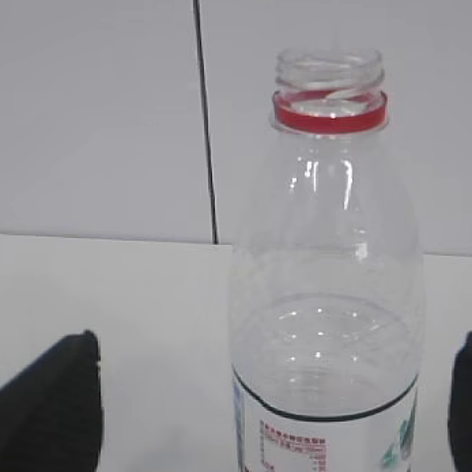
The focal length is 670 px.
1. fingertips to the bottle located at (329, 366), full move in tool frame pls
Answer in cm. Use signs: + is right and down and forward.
(1.8, 4.6, 5.8)
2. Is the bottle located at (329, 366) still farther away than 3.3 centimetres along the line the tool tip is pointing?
Yes
